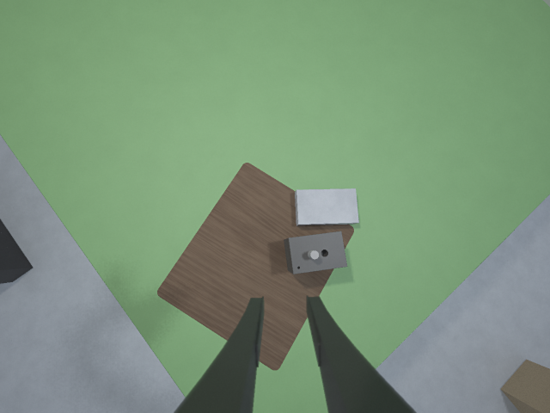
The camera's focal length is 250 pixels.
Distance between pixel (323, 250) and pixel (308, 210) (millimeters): 84
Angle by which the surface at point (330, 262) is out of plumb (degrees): 90
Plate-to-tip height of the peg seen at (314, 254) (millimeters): 23
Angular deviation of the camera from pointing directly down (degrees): 11
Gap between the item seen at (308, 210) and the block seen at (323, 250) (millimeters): 18
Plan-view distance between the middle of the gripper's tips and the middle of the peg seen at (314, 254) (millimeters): 73
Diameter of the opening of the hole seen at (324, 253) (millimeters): 12
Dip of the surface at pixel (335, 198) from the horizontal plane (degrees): 0
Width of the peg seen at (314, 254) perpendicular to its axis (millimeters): 13
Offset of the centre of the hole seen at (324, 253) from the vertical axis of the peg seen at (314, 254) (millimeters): 21
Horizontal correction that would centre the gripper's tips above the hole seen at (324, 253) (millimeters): 94
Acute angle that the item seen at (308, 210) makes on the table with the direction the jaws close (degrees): 1
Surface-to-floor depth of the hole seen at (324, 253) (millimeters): 16
